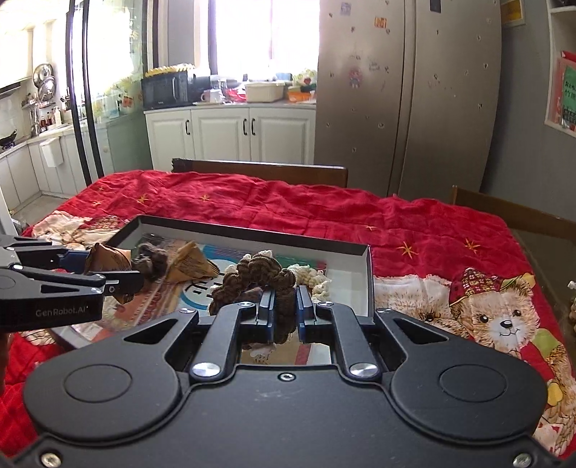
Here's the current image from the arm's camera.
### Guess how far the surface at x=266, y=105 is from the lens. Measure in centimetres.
Approximately 157.0 centimetres.

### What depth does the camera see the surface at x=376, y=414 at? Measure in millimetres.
It's roughly 41 millimetres from the lens.

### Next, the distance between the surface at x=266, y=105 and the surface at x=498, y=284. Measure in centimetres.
Roughly 160.0 centimetres in a straight line.

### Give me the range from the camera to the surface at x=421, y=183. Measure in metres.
Its depth is about 1.208 metres.

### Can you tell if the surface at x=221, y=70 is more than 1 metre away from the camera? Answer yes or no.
Yes.

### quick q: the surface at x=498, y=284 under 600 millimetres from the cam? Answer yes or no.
Yes.

